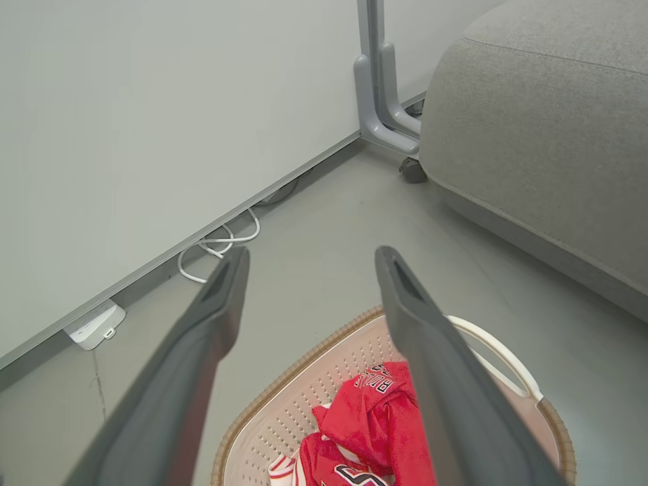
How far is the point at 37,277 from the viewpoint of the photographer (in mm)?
502

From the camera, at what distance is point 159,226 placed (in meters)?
0.59

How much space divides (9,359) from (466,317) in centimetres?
76.7

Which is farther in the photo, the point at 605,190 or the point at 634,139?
the point at 605,190

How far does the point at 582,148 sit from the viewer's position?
0.34m

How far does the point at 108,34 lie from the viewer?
40.2cm

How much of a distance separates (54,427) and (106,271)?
0.26 meters

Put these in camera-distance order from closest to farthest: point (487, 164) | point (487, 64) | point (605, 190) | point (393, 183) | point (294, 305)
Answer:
point (605, 190)
point (487, 64)
point (487, 164)
point (294, 305)
point (393, 183)

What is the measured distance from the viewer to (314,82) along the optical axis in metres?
0.63

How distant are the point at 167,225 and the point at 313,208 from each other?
0.31 m

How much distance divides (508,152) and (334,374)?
0.36m

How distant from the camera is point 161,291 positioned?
0.67 meters

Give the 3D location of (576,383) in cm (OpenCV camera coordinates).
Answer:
(33.4, 18.6, 43.0)

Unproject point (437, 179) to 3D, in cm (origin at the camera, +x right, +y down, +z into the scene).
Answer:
(19.5, -10.8, 55.7)

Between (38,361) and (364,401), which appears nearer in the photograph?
(364,401)

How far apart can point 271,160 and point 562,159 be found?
0.49m

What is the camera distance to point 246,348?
55.2cm

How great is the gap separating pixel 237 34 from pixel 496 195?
46.6 cm

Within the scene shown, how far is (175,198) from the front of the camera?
1.902 ft

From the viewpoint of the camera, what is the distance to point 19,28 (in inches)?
13.62

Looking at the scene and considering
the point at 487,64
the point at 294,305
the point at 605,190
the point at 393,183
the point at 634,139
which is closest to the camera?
the point at 634,139

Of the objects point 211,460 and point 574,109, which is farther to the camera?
point 211,460

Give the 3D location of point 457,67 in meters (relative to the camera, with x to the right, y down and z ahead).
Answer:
(0.183, -0.240, 0.436)
